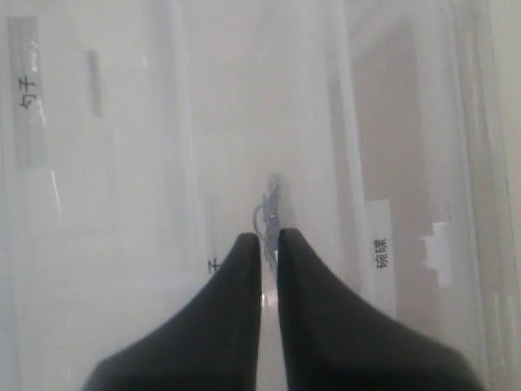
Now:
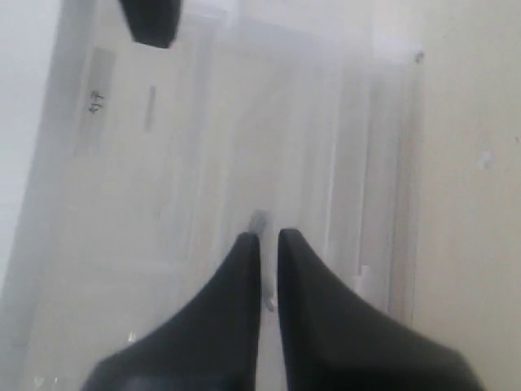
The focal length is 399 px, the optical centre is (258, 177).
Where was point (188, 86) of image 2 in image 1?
[144, 37]
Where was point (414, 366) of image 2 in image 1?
on the gripper
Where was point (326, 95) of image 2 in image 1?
out of view
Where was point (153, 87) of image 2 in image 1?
[97, 51]
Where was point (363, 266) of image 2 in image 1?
[434, 222]
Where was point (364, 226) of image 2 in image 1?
[426, 168]
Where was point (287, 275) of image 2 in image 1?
on the gripper
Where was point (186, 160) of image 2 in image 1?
[167, 139]
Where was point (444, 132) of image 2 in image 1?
out of view
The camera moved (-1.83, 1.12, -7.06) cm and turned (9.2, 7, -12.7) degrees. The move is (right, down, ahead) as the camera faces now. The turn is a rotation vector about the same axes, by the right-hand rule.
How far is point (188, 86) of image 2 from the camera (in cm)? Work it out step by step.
Same point in image 1: (144, 37)
Lens distortion: small
Without the rotation = (144, 37) rotated by (-9.2, -7, 12.7) degrees = (123, 75)
Disparity in x = 123 - 188 = -65 px
Pixels from centre = 123 - 258 = -135 px
Depth = (focal length · move right - pixels from centre · move ahead) / disparity = (399 · (-1.83) - (-135) · (-7.06)) / (-65) = (-730.17 - 953.1) / (-65) = -1683.27 / (-65) = 25.9 cm
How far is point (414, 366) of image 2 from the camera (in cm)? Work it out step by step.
Same point in image 1: it moves with the camera, so can't triangulate
Depth by eye ≈ 5.4 cm
